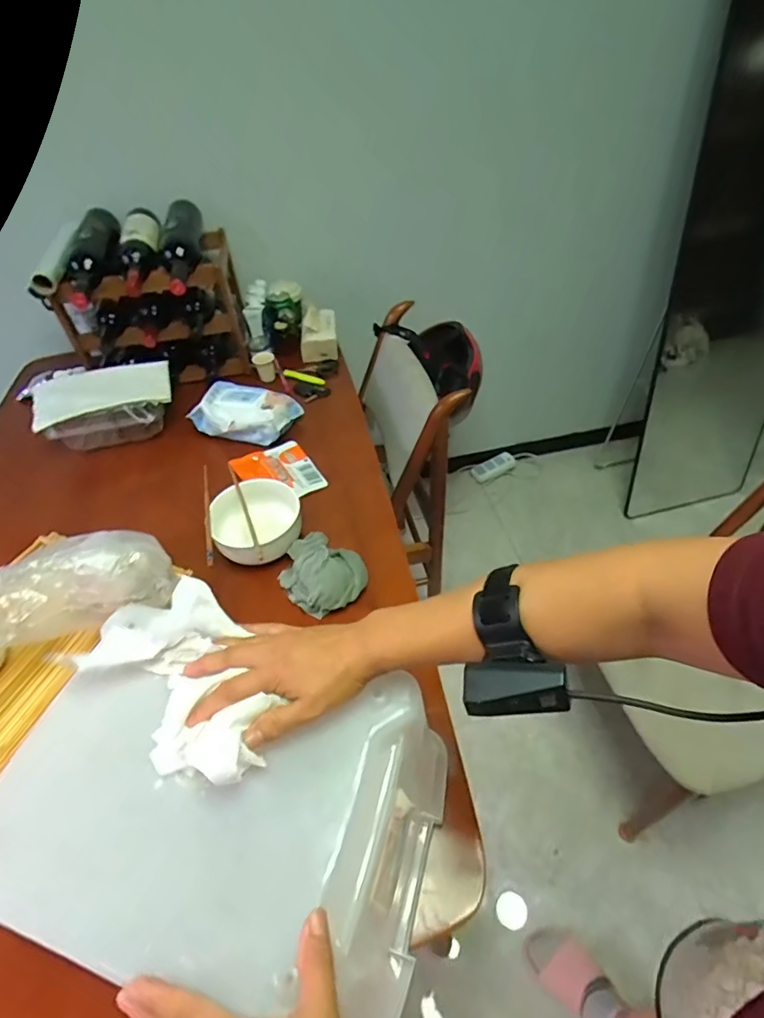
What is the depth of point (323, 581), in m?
0.744
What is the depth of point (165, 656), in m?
0.430
